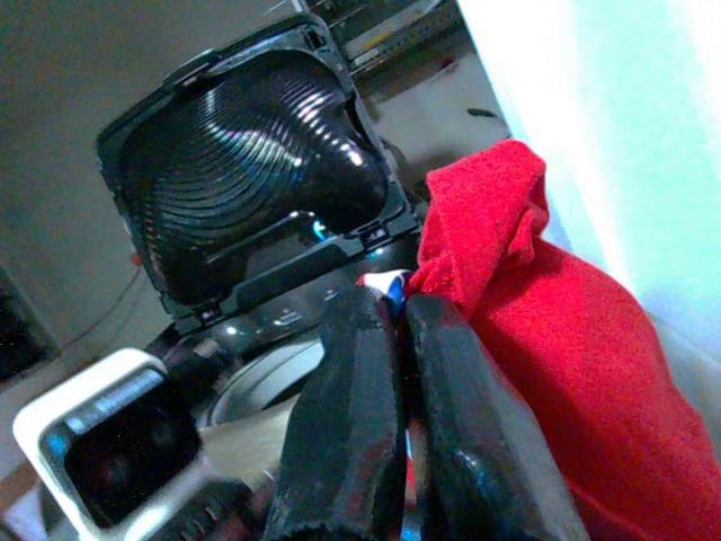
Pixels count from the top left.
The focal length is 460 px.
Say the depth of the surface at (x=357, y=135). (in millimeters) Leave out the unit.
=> 745
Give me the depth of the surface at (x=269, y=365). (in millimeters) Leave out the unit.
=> 907
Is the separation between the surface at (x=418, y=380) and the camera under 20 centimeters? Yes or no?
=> yes
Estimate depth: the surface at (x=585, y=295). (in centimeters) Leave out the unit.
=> 11.0
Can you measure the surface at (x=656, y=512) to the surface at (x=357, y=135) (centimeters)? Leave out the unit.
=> 70.6
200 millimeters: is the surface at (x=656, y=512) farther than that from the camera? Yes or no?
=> no
